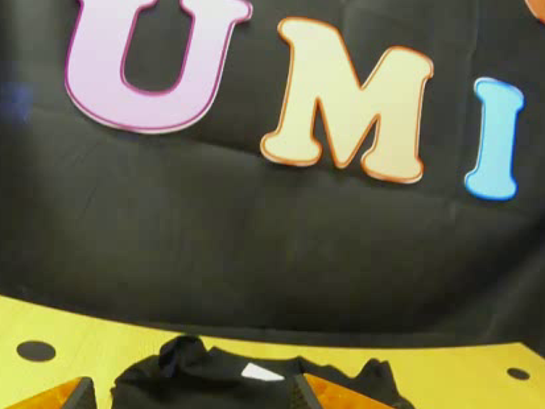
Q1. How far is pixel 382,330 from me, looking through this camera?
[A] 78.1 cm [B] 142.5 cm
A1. A

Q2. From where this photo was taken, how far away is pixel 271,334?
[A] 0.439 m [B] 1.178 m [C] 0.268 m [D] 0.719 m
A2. D

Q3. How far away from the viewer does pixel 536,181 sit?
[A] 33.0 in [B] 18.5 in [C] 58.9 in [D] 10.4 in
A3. A

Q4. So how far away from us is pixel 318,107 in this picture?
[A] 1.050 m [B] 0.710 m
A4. B

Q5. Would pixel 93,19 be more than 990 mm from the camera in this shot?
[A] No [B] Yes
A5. A

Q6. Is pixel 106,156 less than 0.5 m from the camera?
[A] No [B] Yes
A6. A

